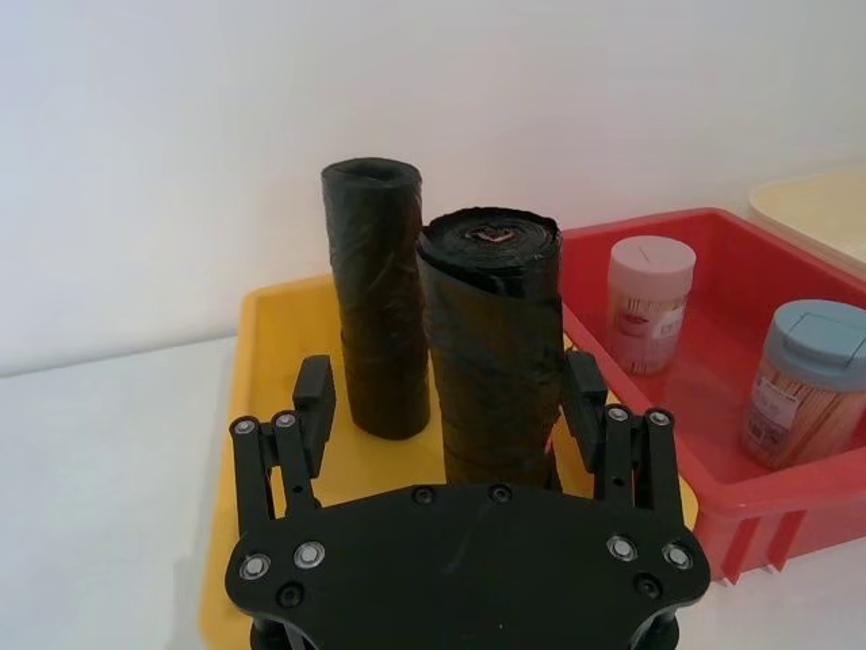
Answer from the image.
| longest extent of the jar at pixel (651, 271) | 3.8 inches |
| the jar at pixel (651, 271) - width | 2.0 inches |
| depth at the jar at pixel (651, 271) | 13.4 inches |
